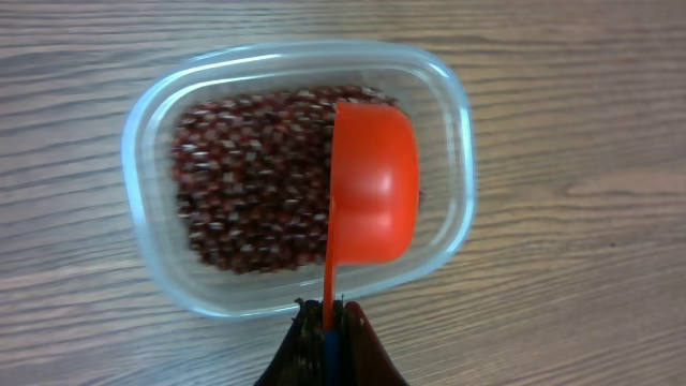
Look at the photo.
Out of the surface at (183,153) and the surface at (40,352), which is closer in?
The surface at (183,153) is closest.
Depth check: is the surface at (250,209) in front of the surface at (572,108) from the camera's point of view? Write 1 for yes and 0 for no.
1
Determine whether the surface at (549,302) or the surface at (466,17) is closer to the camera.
The surface at (466,17) is nearer the lens.
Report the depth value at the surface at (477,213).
Its depth is about 27cm.
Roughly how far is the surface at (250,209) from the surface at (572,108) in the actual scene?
Close to 27cm.
